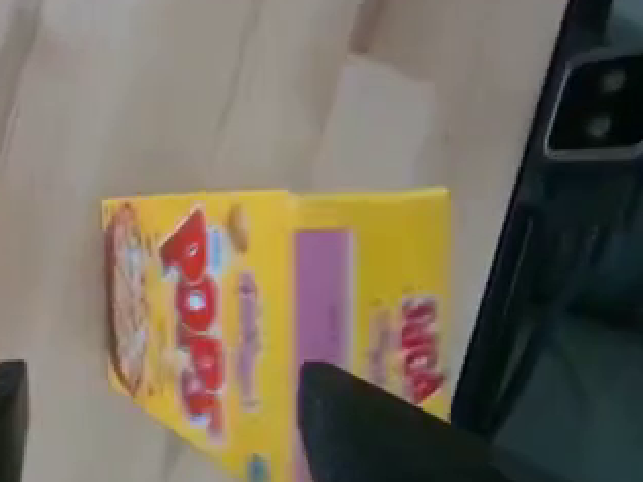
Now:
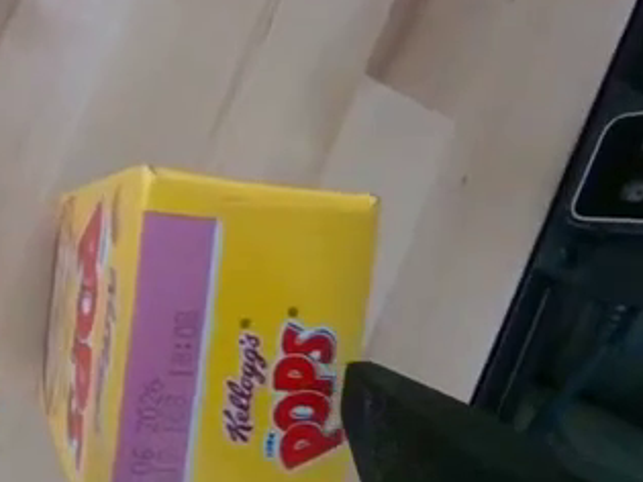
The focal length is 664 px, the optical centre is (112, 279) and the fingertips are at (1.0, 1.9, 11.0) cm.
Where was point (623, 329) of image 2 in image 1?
[599, 249]
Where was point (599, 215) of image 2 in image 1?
[569, 148]
